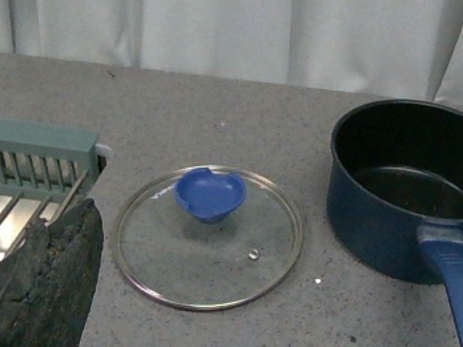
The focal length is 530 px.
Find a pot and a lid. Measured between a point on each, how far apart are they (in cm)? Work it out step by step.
Pot: at (429, 184), depth ≈ 55.1 cm
Lid: at (218, 257), depth ≈ 46.0 cm
Offset in the image plane ≈ 21.6 cm
Depth offset = 55.1 − 46.0 = 9.1 cm
Straight-line distance = √(offset in the image plane² + depth offset²) = √(21.6² + 9.1²) = 23.4 cm
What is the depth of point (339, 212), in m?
0.467
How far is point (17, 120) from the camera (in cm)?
62.1
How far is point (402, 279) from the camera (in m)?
0.446
